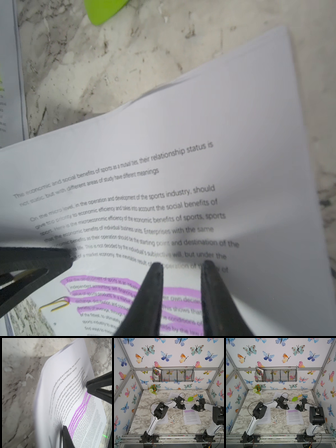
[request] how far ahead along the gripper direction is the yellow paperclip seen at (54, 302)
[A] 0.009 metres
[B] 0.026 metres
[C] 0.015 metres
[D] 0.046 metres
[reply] D
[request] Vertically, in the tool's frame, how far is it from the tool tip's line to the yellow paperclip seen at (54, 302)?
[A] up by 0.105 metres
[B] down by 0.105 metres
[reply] B
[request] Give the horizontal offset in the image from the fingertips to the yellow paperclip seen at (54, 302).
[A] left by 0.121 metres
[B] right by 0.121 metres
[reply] A
